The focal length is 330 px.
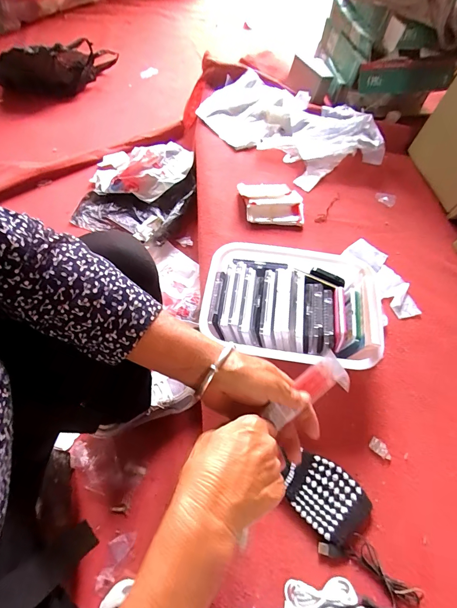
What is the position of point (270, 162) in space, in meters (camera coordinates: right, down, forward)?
(0.108, -0.365, 0.851)

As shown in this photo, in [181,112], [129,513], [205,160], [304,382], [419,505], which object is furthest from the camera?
[181,112]

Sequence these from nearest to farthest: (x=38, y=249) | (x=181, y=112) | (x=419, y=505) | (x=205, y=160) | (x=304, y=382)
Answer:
(x=38, y=249) < (x=304, y=382) < (x=419, y=505) < (x=205, y=160) < (x=181, y=112)

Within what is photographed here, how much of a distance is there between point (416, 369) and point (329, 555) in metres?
0.323

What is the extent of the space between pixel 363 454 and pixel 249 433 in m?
0.329

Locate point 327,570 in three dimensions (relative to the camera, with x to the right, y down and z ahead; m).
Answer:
(0.130, 0.351, 0.433)

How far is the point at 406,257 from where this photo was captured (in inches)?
27.55

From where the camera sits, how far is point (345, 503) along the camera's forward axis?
18.38 inches

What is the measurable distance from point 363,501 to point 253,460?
1.038 ft

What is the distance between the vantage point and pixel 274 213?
2.410ft

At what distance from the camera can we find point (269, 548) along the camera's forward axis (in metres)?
0.446

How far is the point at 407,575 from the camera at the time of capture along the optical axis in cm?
43.8

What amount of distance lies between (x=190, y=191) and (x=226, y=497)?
85.8cm

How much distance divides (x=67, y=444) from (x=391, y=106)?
1299 millimetres

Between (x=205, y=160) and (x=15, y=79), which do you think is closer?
(x=205, y=160)

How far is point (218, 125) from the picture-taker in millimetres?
905

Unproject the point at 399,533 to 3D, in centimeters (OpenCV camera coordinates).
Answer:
(23.7, 32.0, 45.9)

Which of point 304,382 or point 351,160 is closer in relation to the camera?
point 304,382

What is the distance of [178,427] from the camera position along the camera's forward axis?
0.679 meters

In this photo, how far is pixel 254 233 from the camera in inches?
28.63

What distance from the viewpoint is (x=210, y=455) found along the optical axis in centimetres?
25.8

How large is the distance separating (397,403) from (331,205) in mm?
460

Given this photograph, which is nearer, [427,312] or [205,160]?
[427,312]
